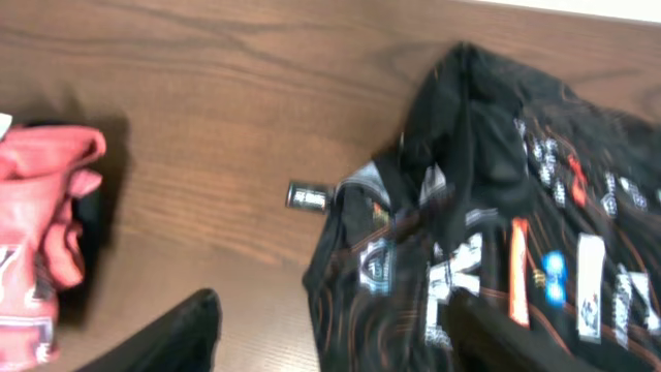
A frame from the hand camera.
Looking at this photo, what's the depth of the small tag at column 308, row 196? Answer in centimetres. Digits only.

36.5

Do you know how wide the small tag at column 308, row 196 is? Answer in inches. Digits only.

1.1

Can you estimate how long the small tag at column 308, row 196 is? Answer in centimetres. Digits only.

4.8

